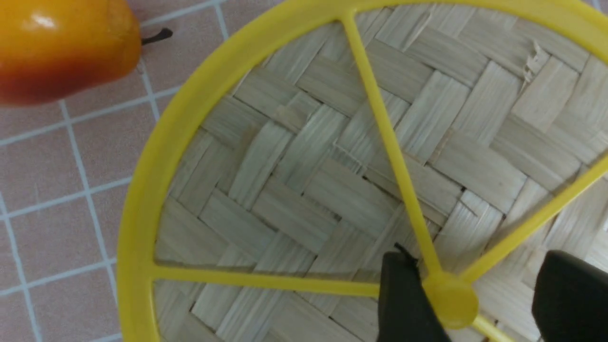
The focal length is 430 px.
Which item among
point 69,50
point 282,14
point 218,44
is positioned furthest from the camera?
point 218,44

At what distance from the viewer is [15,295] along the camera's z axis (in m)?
0.24

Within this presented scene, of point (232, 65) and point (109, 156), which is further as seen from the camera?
point (109, 156)

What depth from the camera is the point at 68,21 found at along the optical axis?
18.9 cm

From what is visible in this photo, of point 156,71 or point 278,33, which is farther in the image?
point 156,71

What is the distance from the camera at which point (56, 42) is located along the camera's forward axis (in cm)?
18.8

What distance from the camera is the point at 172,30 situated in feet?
0.78

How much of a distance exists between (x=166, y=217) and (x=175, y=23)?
0.13 meters

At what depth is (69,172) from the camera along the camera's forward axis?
237 mm

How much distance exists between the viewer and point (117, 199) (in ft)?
0.77

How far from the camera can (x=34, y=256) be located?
0.24 metres

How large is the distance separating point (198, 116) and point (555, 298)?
12.5 centimetres

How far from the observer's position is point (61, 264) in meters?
0.24

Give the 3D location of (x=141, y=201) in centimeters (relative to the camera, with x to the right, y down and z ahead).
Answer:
(-6.0, 0.9, 15.7)

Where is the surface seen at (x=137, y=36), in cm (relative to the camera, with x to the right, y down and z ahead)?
(-8.6, -7.2, 22.2)

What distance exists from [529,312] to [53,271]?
0.770ft

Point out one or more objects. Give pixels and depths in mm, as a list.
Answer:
- orange-red toy pear [61,47]: 191 mm
- small yellow central knob [451,299]: 127 mm

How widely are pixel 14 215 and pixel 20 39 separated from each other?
4.19 inches
